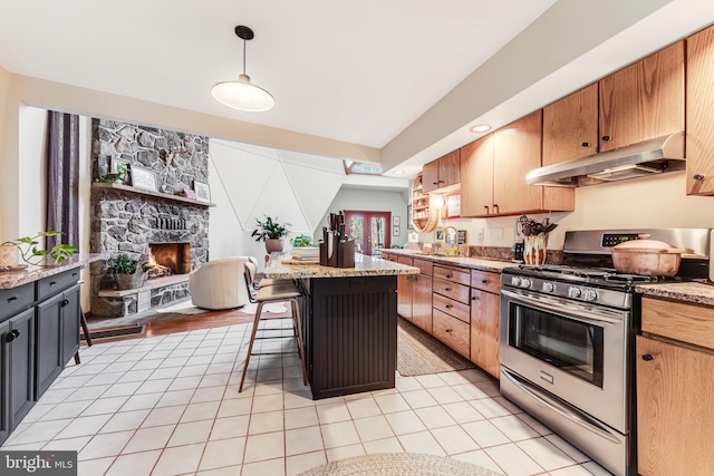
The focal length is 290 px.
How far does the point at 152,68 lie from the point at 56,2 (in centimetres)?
66

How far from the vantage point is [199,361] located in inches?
100

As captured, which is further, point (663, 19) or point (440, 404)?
point (440, 404)

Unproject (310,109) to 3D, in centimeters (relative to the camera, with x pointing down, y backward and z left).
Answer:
(-136, -311, 49)

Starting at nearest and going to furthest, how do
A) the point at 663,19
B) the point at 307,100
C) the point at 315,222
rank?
the point at 663,19
the point at 307,100
the point at 315,222

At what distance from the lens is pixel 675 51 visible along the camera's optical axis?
1.49 meters

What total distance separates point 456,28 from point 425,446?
2.50 metres

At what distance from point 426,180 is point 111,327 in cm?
424

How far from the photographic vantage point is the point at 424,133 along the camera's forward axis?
320 centimetres

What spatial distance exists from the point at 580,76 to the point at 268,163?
21.5 feet

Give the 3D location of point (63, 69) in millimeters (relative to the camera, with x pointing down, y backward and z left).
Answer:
(-1408, -2449, 2456)

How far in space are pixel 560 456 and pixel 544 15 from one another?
2.47 m

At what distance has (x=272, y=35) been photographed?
200 cm

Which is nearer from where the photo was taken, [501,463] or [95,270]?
[501,463]

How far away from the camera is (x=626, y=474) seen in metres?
1.32

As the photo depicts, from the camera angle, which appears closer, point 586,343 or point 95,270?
point 586,343

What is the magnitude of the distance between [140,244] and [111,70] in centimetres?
260

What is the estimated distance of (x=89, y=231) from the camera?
3.73 meters

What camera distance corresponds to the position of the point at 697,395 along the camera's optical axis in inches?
44.4

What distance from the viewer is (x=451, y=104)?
271cm

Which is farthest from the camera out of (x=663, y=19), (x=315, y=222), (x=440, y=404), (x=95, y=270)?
(x=315, y=222)

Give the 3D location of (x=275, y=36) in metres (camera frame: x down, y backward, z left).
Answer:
(-1.39, -2.01, 0.56)

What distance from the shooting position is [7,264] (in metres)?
1.69
